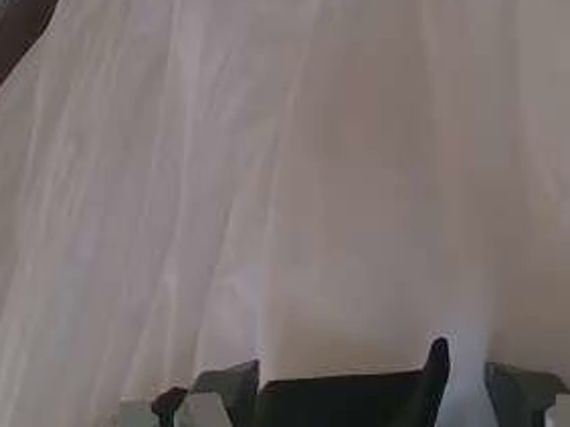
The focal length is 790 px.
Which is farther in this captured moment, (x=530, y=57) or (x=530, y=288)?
(x=530, y=57)

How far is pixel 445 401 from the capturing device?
0.210 m

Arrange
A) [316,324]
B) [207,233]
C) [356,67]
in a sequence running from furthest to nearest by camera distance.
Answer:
1. [207,233]
2. [356,67]
3. [316,324]

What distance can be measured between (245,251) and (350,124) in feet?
0.282

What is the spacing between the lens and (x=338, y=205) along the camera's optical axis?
28.0 cm

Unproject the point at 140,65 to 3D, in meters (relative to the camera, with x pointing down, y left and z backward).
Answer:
(-0.116, 0.113, -0.631)

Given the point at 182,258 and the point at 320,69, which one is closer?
the point at 320,69

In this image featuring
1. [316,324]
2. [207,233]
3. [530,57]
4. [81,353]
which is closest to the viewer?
[530,57]

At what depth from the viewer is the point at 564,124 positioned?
0.684 ft

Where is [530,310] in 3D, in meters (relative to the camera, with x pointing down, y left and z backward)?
(0.025, -0.062, -0.197)

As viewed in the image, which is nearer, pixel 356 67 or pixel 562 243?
pixel 562 243

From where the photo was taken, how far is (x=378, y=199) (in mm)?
263

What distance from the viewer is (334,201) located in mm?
282

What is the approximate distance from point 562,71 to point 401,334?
0.088m

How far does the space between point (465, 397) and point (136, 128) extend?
41.6 cm

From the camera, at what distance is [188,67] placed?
1.728 ft

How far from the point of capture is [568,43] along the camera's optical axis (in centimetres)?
21.8

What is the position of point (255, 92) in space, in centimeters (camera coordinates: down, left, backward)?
(-6.4, 1.5, -42.0)

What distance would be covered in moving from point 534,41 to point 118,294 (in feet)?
1.036

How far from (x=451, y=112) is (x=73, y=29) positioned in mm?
883

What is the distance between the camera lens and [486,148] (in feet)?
0.758

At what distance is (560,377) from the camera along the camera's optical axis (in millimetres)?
182

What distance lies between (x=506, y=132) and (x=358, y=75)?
0.089m
